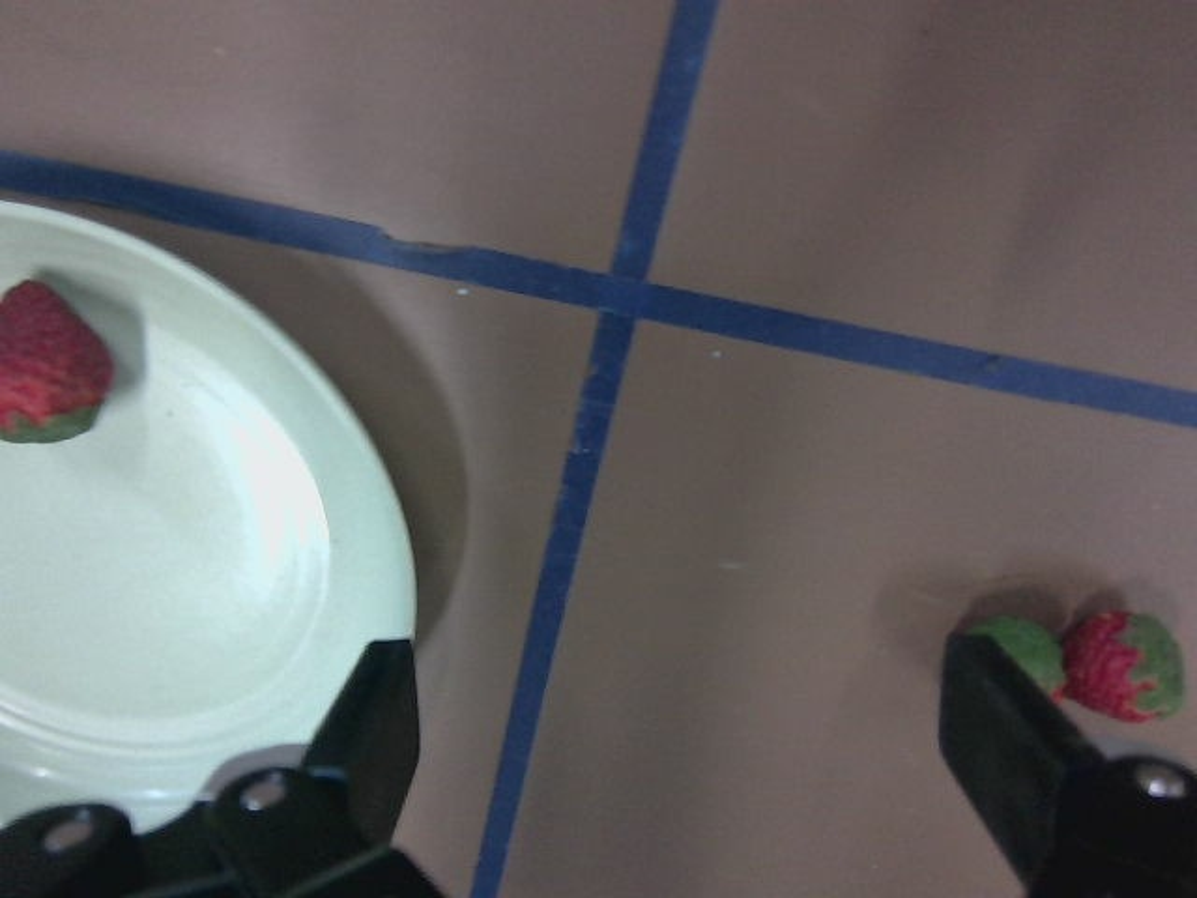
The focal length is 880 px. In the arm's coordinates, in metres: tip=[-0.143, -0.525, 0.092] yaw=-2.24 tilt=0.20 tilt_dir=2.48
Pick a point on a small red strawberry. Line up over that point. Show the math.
Small red strawberry: pixel (57, 365)
Spot straight below the gripper: (660, 454)
Offset right in the picture ≈ -0.144 m
Offset up in the picture ≈ 0.038 m
Picture right, in the arm's axes = (cos(yaw), sin(yaw)) = (cos(-2.24), sin(-2.24)) = (-0.620, -0.784)
Picture up, in the arm's axes = (-sin(yaw), cos(yaw)) = (0.784, -0.620)
Move = offset right * picture right + offset up * picture up = -0.144 * (-0.620, -0.784) + 0.038 * (0.784, -0.620) = (0.119, 0.089) m
Target = tip + move = (-0.143, -0.525) + (0.119, 0.089) = (-0.024, -0.436) m
Distance to move = sqrt(0.119^2 + 0.089^2) = 0.149 m
Lined up already (within 0.02 m)? 0.149 >= 0.02, so no
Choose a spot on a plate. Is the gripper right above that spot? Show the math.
Plate: pixel (206, 552)
Spot straight below the gripper: (660, 454)
Offset right in the picture ≈ -0.130 m
Offset up in the picture ≈ -0.025 m
Picture right, in the arm's axes = (cos(yaw), sin(yaw)) = (cos(-2.24), sin(-2.24)) = (-0.620, -0.784)
Picture up, in the arm's axes = (-sin(yaw), cos(yaw)) = (0.784, -0.620)
Move = offset right * picture right + offset up * picture up = -0.130 * (-0.620, -0.784) + (-0.025) * (0.784, -0.620) = (0.061, 0.117) m
Target = tip + move = (-0.143, -0.525) + (0.061, 0.117) = (-0.082, -0.408) m
Distance to move = sqrt(0.061^2 + 0.117^2) = 0.132 m
Lined up (within 0.02 m)? 0.132 >= 0.02, so no
